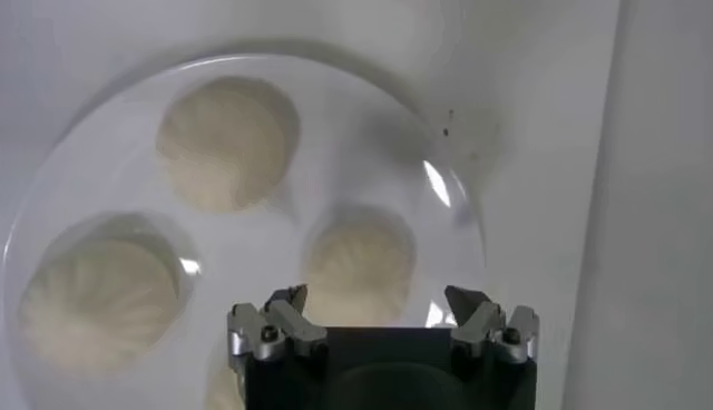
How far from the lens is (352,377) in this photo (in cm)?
13.3

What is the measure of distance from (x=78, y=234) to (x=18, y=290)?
0.045m

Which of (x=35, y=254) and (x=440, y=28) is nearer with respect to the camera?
(x=35, y=254)

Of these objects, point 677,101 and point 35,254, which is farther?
point 677,101

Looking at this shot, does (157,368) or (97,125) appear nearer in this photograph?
(97,125)

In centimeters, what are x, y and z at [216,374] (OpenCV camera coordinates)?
(-10.3, 11.8, 26.2)

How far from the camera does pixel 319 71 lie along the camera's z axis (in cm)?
24.7

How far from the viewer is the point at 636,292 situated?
0.284 meters

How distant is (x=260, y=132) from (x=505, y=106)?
0.640 feet

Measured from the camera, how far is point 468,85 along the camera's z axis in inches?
11.47

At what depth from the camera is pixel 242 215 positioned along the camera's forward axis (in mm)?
260

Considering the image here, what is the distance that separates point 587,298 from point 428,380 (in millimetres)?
254

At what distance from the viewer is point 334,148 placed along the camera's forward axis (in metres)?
0.267

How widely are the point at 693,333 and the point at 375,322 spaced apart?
0.703 ft

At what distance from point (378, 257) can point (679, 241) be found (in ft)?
0.702

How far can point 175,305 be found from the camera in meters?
0.243

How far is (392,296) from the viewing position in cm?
28.6

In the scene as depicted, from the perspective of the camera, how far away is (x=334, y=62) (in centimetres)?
27.1

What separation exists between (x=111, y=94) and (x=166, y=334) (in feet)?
0.546

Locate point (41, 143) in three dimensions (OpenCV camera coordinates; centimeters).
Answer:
(-20.6, -4.3, 23.7)

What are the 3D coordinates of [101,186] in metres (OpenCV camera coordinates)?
(-0.162, -0.014, 0.230)
